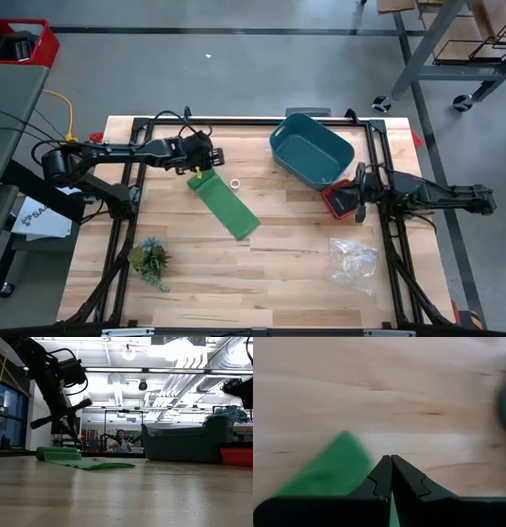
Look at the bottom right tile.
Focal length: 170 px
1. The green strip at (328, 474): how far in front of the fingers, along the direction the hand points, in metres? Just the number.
0.038
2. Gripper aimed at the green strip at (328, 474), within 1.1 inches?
no
